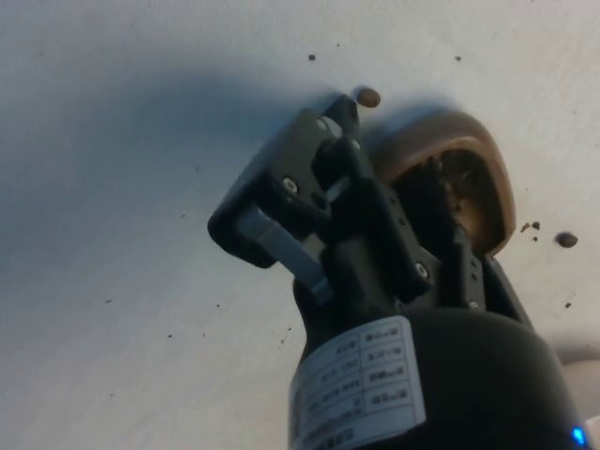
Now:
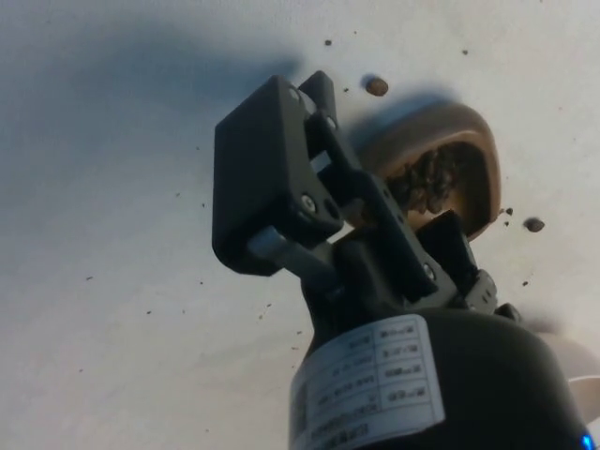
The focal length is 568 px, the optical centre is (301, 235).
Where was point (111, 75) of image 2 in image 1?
[105, 101]
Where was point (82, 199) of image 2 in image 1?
[92, 222]
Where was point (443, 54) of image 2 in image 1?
[435, 62]
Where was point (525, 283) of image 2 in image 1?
[568, 305]
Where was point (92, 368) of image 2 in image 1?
[121, 394]
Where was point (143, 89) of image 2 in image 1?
[138, 113]
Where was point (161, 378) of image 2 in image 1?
[190, 405]
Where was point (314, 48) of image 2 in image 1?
[298, 63]
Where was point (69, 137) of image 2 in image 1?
[74, 162]
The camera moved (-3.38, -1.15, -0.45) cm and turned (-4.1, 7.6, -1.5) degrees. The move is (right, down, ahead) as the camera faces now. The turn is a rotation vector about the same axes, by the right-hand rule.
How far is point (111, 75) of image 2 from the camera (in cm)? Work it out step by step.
Same point in image 1: (105, 101)
Lens distortion: small
Corrected for the turn = (105, 101) rotated by (4.1, -7.6, 1.5) degrees = (15, 41)
Parallax in x = 15 - 111 = -96 px
Pixels from centre = 15 - 301 = -286 px
Depth = (focal length * move right - pixels from centre * move ahead) / parallax = (568 * (-3.38) - (-286) * (-0.45)) / (-96) = (-1919.84 - 128.7) / (-96) = -2048.54 / (-96) = 21.3 cm
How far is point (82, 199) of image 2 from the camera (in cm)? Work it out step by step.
Same point in image 1: (92, 222)
Lens distortion: small
Corrected for the turn = (92, 222) rotated by (4.1, -7.6, 1.5) degrees = (1, 172)
Parallax in x = 1 - 82 = -81 px
Pixels from centre = 1 - 301 = -300 px
Depth = (focal length * move right - pixels from centre * move ahead) / parallax = (568 * (-3.38) - (-300) * (-0.45)) / (-81) = (-1919.84 - 135) / (-81) = -2054.84 / (-81) = 25.4 cm
